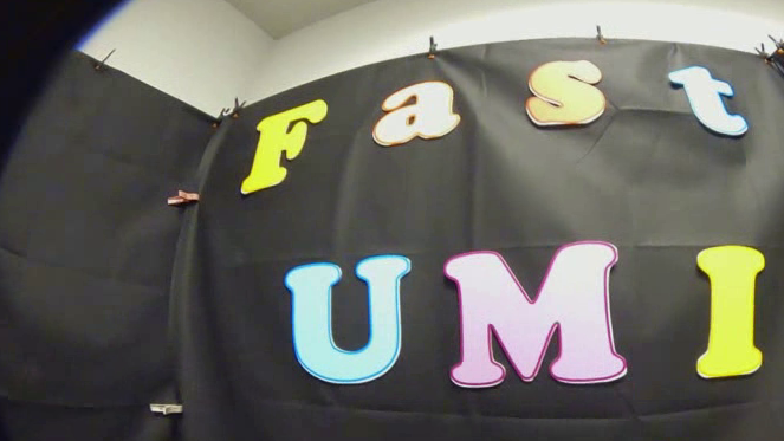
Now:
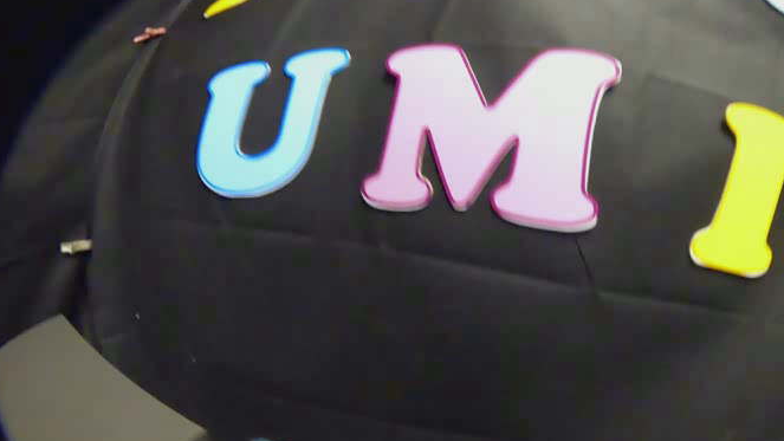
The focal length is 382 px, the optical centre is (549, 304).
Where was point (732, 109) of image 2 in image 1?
[702, 255]
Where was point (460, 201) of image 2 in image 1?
[527, 375]
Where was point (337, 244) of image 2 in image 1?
[434, 415]
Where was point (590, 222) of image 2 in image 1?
[623, 372]
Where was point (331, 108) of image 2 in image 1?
[407, 309]
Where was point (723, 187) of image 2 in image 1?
[710, 318]
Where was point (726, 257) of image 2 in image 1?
[727, 367]
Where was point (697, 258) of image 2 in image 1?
[705, 374]
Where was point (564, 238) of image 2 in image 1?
[606, 386]
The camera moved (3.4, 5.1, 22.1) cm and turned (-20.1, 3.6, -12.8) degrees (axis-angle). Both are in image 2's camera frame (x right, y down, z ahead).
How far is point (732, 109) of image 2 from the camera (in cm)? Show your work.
Match in image 1: (702, 255)
Lens distortion: too large to triangulate
Depth by eye ~ 48.1 cm
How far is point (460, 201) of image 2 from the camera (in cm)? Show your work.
Match in image 1: (527, 375)
Lens distortion: too large to triangulate
Depth by eye ~ 53.8 cm
